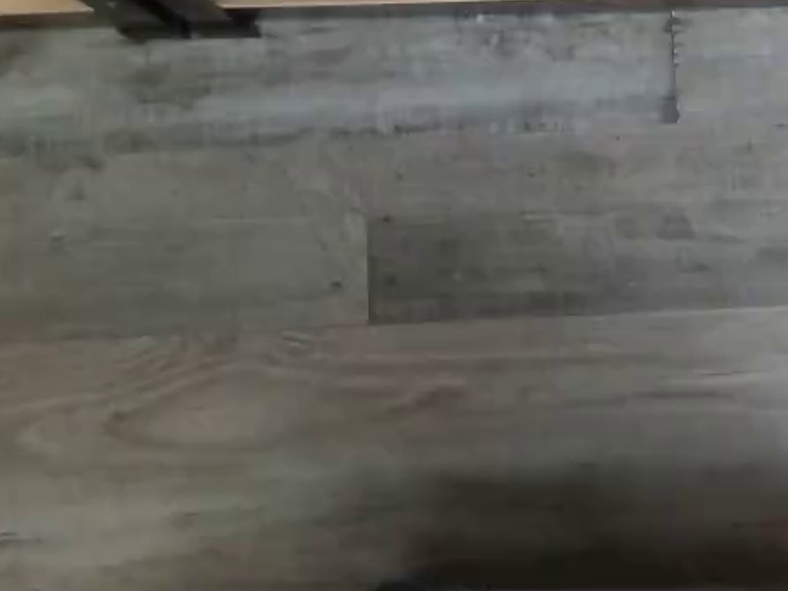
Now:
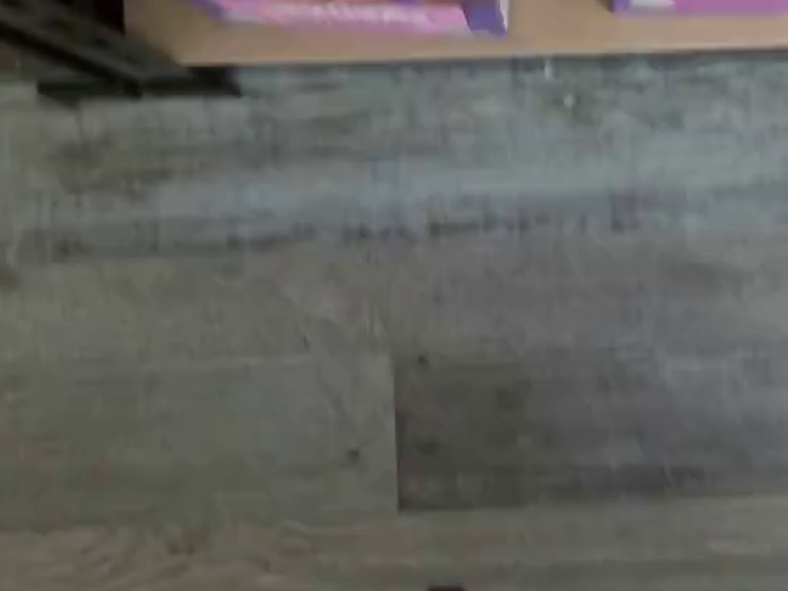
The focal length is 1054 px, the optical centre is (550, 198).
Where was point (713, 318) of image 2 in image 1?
[594, 191]
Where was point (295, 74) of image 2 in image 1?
[299, 19]
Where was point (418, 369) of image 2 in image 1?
[384, 226]
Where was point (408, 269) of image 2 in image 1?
[378, 157]
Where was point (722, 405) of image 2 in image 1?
[599, 252]
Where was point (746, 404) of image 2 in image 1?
[616, 251]
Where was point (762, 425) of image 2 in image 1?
[627, 266]
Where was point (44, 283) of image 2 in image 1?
[121, 166]
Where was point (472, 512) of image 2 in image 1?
[423, 327]
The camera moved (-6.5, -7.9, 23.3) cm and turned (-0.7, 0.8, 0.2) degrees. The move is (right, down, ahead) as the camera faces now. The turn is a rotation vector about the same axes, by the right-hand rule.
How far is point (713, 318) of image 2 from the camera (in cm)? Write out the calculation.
Same point in image 1: (594, 191)
Lens distortion: small
Without the rotation = (594, 191) rotated by (0.7, -0.8, -0.2) degrees = (579, 178)
Shift in y = 178 - 318 = -140 px
Pixels from centre = 178 - 198 = -20 px
Depth = (focal length * move down - pixels from centre * move ahead) / shift = (1054 * (-7.9) - (-20) * 23.3) / (-140) = (-8326.6 - (-466)) / (-140) = -7860.6 / (-140) = 56.1 cm
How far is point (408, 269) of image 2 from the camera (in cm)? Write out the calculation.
Same point in image 1: (378, 157)
Lens distortion: small
Without the rotation = (378, 157) rotated by (0.7, -0.8, -0.2) degrees = (363, 145)
Shift in y = 145 - 269 = -124 px
Pixels from centre = 145 - 198 = -53 px
Depth = (focal length * move down - pixels from centre * move ahead) / shift = (1054 * (-7.9) - (-53) * 23.3) / (-124) = (-8326.6 - (-1234.9)) / (-124) = -7091.7 / (-124) = 57.2 cm
